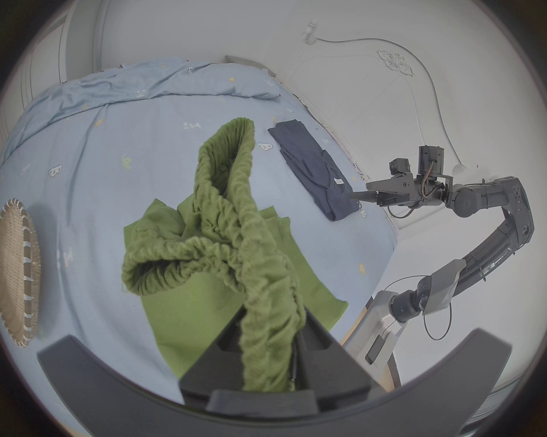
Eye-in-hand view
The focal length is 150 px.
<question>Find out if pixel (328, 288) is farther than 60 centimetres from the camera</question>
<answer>No</answer>
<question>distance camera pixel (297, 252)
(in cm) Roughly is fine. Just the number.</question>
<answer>31</answer>
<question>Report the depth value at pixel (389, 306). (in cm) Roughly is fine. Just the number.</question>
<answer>32</answer>
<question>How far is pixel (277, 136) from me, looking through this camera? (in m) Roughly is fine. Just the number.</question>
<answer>0.47</answer>
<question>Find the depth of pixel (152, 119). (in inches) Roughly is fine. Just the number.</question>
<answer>12</answer>
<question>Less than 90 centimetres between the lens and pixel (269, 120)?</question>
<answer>Yes</answer>
